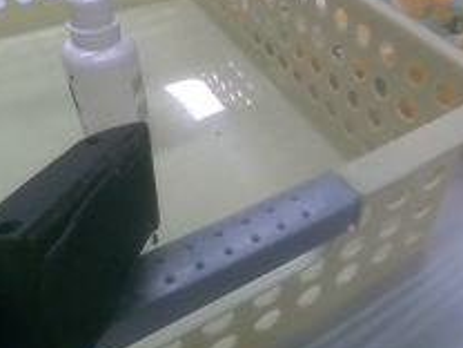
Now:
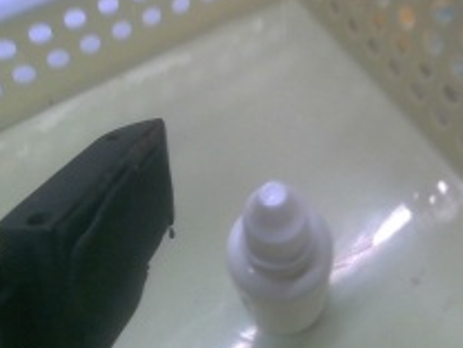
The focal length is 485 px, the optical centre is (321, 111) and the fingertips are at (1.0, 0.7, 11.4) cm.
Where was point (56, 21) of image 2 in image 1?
out of view
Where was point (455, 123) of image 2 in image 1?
[282, 54]
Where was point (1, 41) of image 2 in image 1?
out of view
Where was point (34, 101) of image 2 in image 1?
out of view
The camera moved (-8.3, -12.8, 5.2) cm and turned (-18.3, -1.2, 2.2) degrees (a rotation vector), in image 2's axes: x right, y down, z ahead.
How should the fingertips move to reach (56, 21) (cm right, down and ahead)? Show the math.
Same point in image 1: out of view, so can't triangulate
Depth by eye: about 20.5 cm
Right of the camera = (x - centre x) * depth / focal length = (56 - 321) * 20.5 / 485 = -11.2 cm
Down from the camera = (y - centre y) * depth / focal length = (21 - 111) * 20.5 / 485 = -3.8 cm
From the fingertips = (right, down, depth) - fingertips = (-11.2, -3.8, 20.5) - (1.0, 0.7, 11.4) = (-12.2, -4.5, 9.1) cm
Between the fingers? no
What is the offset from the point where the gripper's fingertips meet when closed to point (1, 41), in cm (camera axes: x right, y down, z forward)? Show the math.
Same point in image 1: out of view, so can't triangulate
Depth by eye: about 19.6 cm
Right of the camera: about -13.1 cm
Down from the camera: about -2.9 cm
From the fingertips = (right, down, depth) - fingertips = (-13.1, -2.9, 19.6) - (1.0, 0.7, 11.4) = (-14.1, -3.6, 8.2) cm
Between the fingers? no
